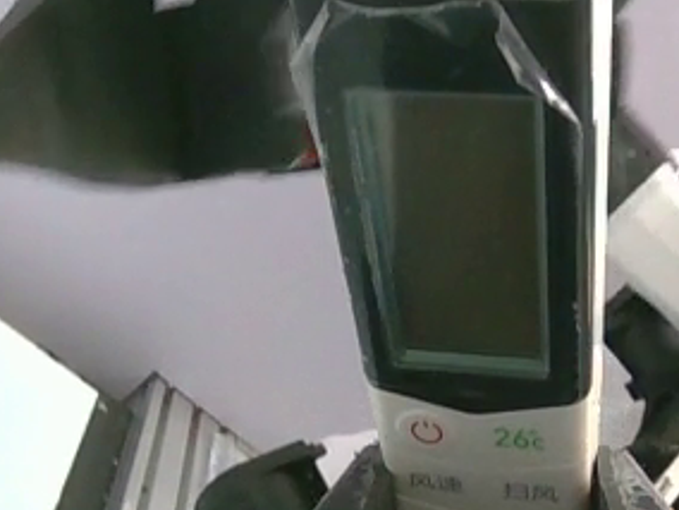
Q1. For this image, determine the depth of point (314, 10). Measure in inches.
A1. Around 3.6 in.

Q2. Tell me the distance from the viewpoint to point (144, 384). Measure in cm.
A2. 82.3 cm, roughly.

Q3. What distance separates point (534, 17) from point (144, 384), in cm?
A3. I'd say 77.1 cm.

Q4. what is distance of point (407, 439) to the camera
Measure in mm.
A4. I'd say 122 mm.

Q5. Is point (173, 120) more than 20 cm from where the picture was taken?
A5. Yes.

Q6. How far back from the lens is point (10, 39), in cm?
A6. I'd estimate 22.5 cm.

